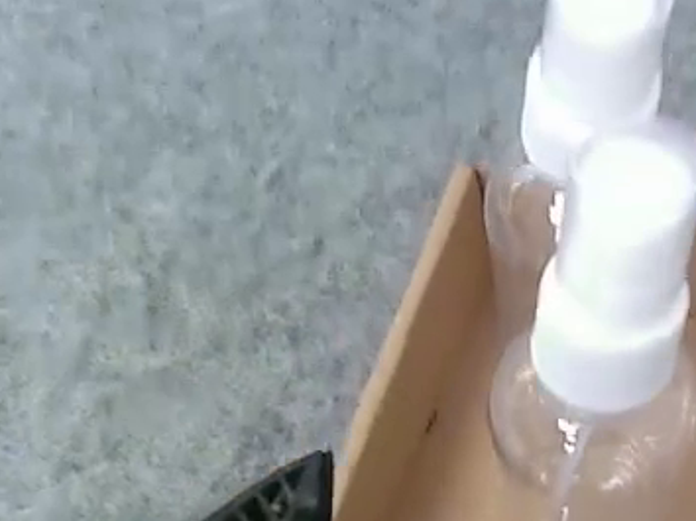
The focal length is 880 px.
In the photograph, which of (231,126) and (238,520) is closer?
(238,520)

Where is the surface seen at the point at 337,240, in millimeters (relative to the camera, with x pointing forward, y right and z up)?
(358, -4, 8)

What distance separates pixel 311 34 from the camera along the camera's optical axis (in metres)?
0.407

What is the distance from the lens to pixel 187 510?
12.02 inches

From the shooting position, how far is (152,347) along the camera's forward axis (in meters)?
0.349

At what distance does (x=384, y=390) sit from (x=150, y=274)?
0.509ft

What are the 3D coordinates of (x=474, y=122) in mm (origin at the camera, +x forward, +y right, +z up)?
(366, 52, 56)

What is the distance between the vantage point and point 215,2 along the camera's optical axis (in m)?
0.430

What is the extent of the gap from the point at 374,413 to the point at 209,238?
152mm

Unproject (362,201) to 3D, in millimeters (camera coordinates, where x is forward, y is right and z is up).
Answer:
(364, 6, 24)

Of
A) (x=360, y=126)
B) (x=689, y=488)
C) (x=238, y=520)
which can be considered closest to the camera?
(x=238, y=520)

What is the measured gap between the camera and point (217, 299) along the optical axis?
355mm

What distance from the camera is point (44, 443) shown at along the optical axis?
1.092 feet

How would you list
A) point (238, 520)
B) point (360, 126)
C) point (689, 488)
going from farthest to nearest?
point (360, 126)
point (689, 488)
point (238, 520)

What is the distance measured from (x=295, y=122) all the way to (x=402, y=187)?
2.31 inches

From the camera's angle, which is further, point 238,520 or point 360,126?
point 360,126

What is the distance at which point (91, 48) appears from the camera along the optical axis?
1.437 ft

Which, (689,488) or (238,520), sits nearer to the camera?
(238,520)

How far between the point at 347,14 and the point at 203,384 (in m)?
0.179

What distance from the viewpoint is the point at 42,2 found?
460 millimetres

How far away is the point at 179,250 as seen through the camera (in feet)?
1.219

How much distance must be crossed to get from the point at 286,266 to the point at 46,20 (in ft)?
0.632

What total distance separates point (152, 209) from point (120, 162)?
0.031 meters
